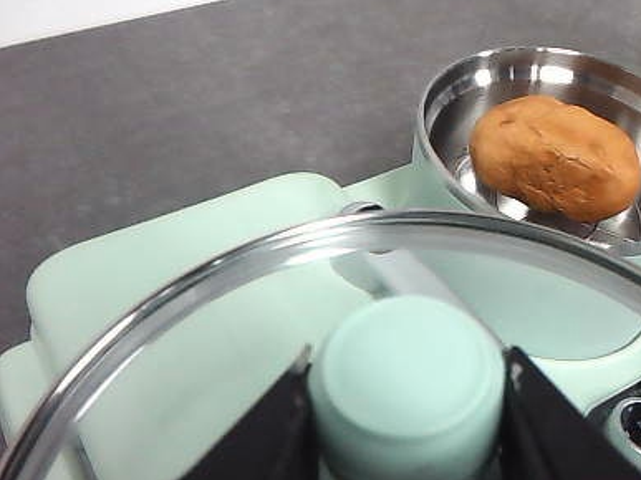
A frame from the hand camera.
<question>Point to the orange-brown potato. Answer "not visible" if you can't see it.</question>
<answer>(557, 158)</answer>
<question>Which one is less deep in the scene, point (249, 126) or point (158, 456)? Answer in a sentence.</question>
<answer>Out of point (249, 126) and point (158, 456), closest to the camera is point (158, 456).</answer>
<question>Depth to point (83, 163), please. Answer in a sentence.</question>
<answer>The image puts point (83, 163) at a depth of 55.1 cm.</answer>
